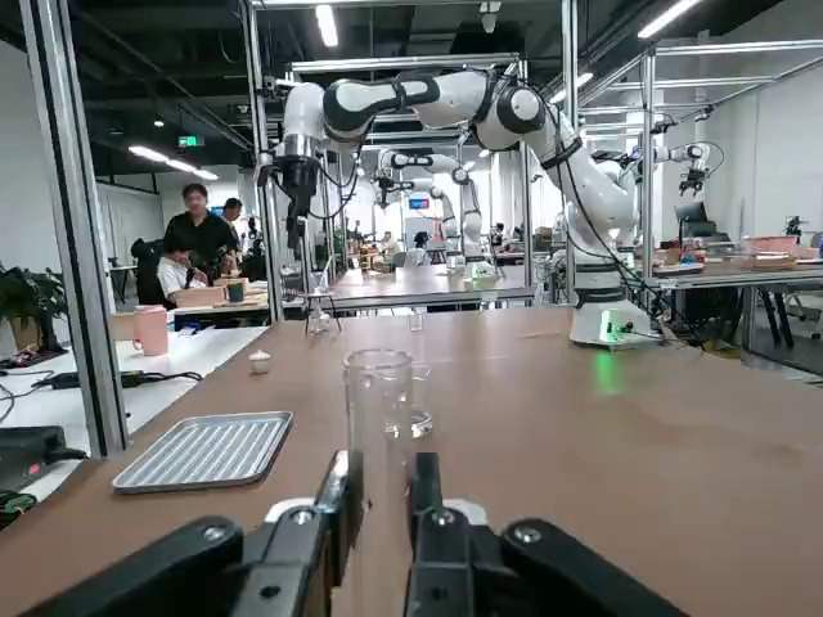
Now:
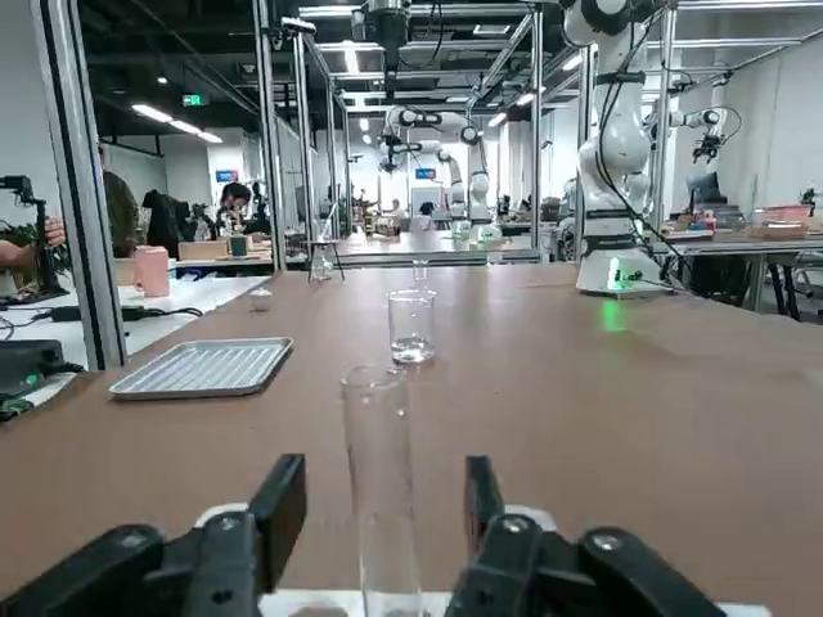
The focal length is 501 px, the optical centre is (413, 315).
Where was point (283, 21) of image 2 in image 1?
[276, 82]
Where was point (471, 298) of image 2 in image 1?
[466, 354]
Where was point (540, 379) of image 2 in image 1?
[536, 458]
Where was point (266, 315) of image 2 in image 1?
[265, 379]
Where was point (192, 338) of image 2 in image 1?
[192, 414]
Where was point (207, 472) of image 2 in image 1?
hidden
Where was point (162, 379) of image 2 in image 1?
[164, 467]
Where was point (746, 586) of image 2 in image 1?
out of view
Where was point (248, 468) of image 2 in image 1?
hidden
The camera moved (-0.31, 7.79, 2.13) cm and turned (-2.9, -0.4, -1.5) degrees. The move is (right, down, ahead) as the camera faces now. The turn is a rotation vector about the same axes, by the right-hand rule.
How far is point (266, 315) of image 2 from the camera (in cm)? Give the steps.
Same point in image 1: (265, 379)
Lens distortion: small
Corrected for the turn = (265, 379) rotated by (2.9, 0.4, 1.5) degrees = (268, 349)
Disparity in y = 349 - 315 = 34 px
Pixels from centre = 349 - 315 = 34 px
Depth = (focal length * move down - pixels from centre * move ahead) / disparity = (501 * 7.79 - 34 * 2.13) / 34 = (3902.79 - 72.42) / 34 = 3830.37 / 34 = 112.7 cm
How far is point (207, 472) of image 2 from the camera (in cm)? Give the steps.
Same point in image 1: hidden, so can't triangulate
Depth by eye ~ 44.6 cm
